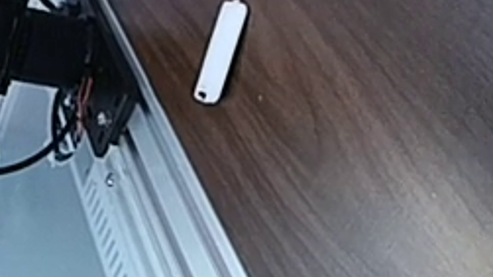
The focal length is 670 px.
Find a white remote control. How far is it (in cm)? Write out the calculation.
Pixel: (232, 16)
Edge pixels: (204, 103), (238, 0)
Size in pixels = sqrt((238 - 204)^2 + (103 - 0)^2) = 108 px
Real size: about 6.4 cm
Distance from the camera = focal length * real size / size in pixels = 670 * 6.4 / 108 = 39.7 cm
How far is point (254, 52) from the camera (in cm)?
36.8
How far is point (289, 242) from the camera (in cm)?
31.9
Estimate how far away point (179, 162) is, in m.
0.423
